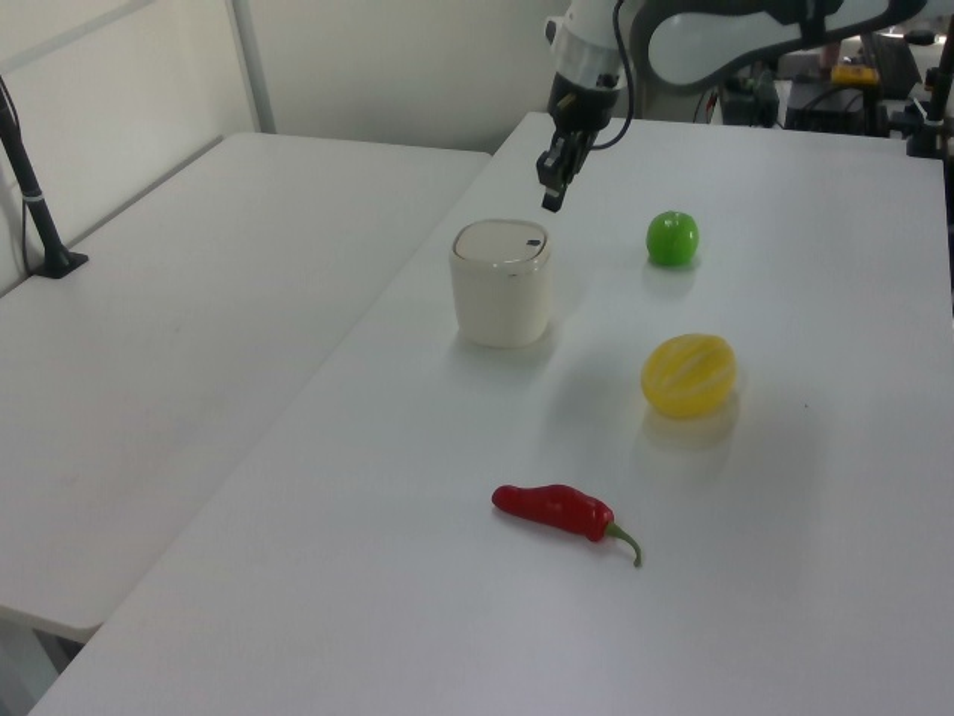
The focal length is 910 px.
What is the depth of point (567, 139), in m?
1.026
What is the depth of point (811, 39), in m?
0.815
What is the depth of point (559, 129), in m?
1.024
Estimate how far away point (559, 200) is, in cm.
111.3
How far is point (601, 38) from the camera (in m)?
0.937
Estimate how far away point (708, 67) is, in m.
0.840
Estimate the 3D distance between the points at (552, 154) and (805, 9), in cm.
31.9
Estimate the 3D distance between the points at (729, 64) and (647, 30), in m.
0.082
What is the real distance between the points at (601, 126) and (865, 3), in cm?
30.8
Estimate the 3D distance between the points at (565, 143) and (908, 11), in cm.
36.8
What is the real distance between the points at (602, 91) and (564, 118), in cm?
5.2
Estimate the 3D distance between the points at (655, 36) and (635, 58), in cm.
3.8
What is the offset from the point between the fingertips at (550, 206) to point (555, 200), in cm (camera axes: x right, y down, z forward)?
0.3, -0.3, -2.5
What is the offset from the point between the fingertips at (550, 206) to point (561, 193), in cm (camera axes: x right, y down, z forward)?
1.0, -1.2, -2.7
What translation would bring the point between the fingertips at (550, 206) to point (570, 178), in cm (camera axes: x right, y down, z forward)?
2.1, -2.9, -3.3
